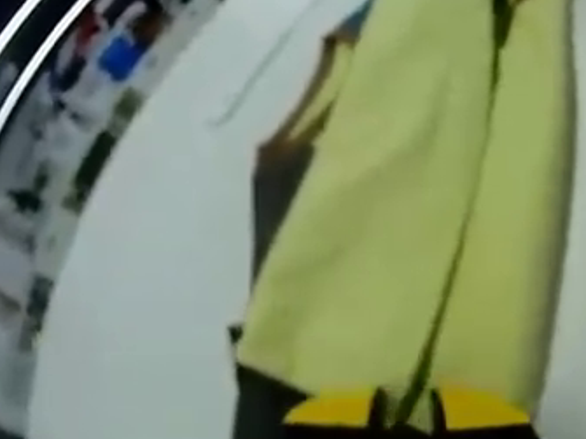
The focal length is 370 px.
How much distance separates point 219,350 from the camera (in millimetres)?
217

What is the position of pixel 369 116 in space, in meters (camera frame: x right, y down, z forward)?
(0.041, -0.057, 0.197)

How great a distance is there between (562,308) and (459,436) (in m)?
0.062

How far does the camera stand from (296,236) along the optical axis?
0.589 feet

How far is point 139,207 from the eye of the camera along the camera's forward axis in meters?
0.457

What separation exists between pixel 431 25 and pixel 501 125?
0.295 ft

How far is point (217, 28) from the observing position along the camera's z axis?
0.727 m

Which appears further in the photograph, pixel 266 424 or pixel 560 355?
pixel 266 424

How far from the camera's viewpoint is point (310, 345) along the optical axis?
0.499 feet

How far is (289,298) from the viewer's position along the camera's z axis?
16.7cm

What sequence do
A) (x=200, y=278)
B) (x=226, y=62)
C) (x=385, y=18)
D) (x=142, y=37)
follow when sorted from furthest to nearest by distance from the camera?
1. (x=142, y=37)
2. (x=226, y=62)
3. (x=200, y=278)
4. (x=385, y=18)

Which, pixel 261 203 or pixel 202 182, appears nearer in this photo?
pixel 261 203

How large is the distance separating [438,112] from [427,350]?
0.113 meters

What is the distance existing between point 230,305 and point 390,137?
0.139 metres

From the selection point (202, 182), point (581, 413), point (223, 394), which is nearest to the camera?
point (581, 413)

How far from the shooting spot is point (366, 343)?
136 millimetres

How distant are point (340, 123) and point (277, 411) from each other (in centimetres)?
15.9

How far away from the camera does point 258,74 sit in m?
0.392

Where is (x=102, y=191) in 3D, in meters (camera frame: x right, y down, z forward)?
(-0.409, -0.059, 0.711)

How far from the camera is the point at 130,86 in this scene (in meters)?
1.970

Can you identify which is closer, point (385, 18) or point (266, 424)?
point (266, 424)

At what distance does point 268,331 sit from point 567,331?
0.124m

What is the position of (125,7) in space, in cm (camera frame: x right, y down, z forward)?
(-242.4, -267.2, 397.5)
